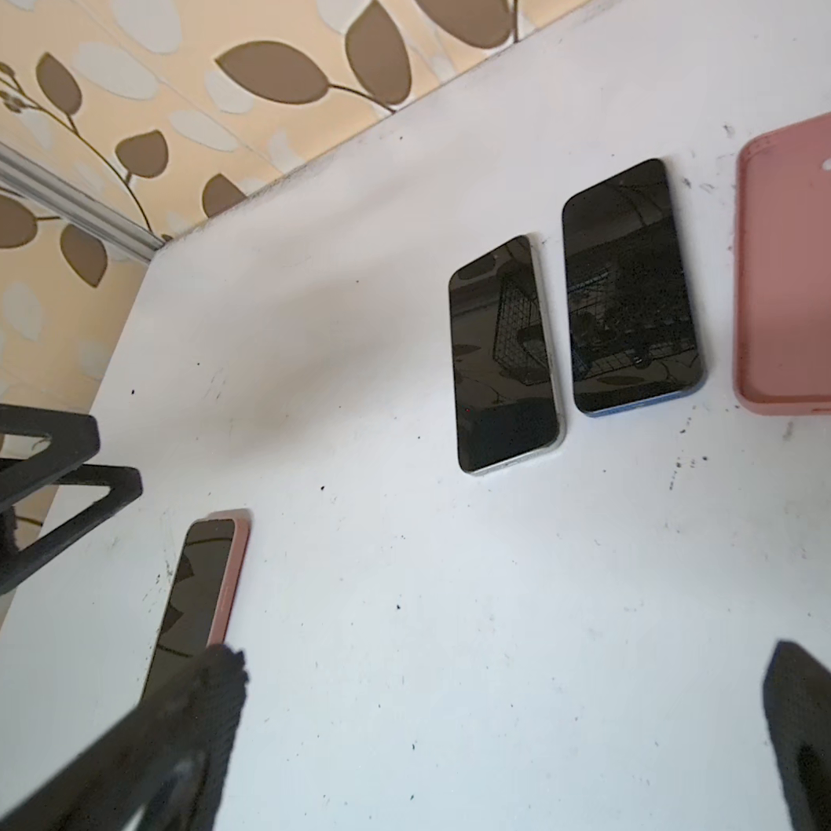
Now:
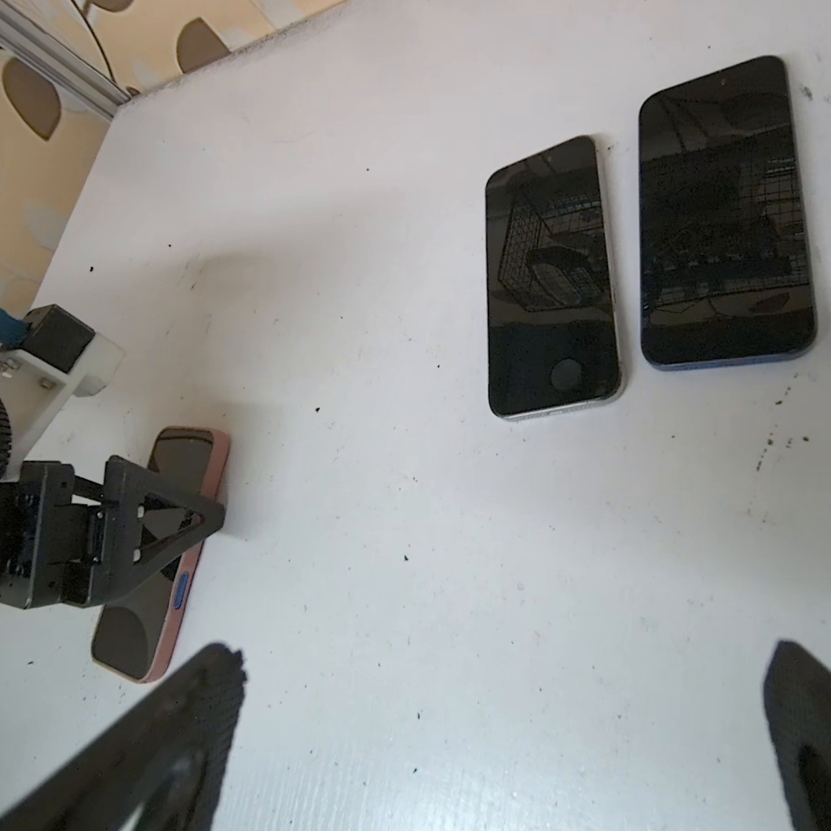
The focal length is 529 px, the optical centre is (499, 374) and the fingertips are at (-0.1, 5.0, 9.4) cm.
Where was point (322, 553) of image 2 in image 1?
[329, 613]
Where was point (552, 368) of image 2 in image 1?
[507, 426]
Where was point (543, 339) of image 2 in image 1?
[499, 402]
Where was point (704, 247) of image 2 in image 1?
[617, 316]
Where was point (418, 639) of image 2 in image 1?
[410, 677]
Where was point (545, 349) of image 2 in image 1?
[501, 408]
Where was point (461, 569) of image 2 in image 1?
[443, 610]
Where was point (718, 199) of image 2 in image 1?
[623, 277]
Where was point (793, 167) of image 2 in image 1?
[677, 245]
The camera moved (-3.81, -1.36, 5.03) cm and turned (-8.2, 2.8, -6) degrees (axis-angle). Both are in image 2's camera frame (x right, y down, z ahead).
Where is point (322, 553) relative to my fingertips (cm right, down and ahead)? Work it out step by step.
Match in image 1: (329, 613)
Lens distortion: small, but non-square pixels can throw off triangulation
Estimated depth ≈ 30.0 cm
Right of the camera ≈ -10.1 cm
Down from the camera ≈ 9.6 cm
Offset = (right, down, depth) - fingertips = (-10.1, 9.6, 30.0) - (-0.1, 5.0, 9.4) = (-10.0, 4.6, 20.6) cm
Between the fingers? no
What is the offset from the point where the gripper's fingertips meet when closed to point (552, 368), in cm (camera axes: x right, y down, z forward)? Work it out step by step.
Match in image 1: (507, 426)
Lens distortion: small
With the camera's turn undone = (507, 426) rotated by (8.2, -2.8, 6) degrees = (480, 349)
Shift in x = 480 - 552 = -72 px
Pixels from centre = 480 - 499 = -19 px
Depth = (focal length * move right - pixels from centre * move ahead) / shift = (529 * (-3.81) - (-19) * 5.03) / (-72) = (-2015.49 - (-95.57)) / (-72) = -1919.92 / (-72) = 26.7 cm
Right of the camera = (x - centre x) * depth / focal length = (552 - 499) * 26.7 / 529 = 2.7 cm
Down from the camera = (y - centre y) * depth / focal length = (368 - 374) * 26.7 / 529 = -0.3 cm
Offset = (right, down, depth) - fingertips = (2.7, -0.3, 26.7) - (-0.1, 5.0, 9.4) = (2.8, -5.3, 17.3) cm
Between the fingers? no
